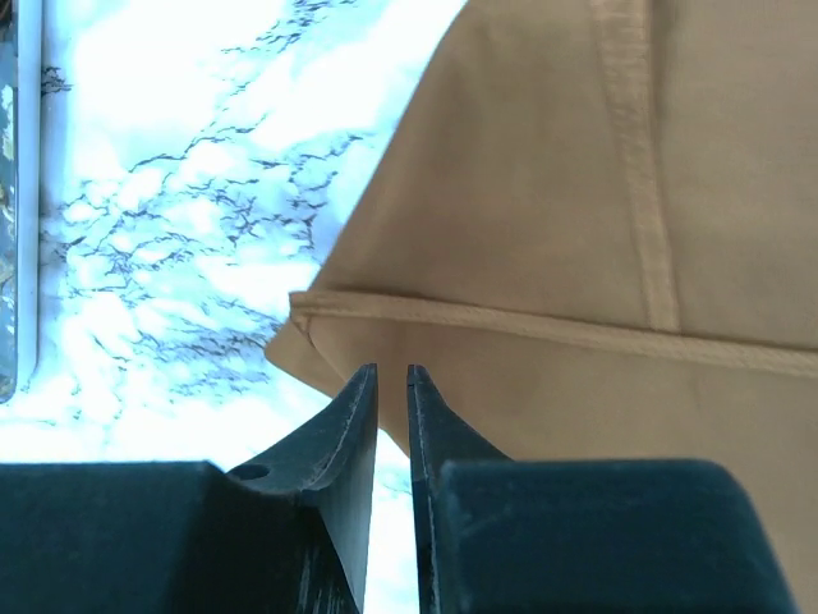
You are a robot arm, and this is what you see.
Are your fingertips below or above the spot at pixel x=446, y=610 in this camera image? above
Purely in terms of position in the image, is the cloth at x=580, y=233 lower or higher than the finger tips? higher
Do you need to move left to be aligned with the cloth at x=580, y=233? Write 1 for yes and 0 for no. 0
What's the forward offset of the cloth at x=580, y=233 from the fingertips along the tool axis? ~4 cm
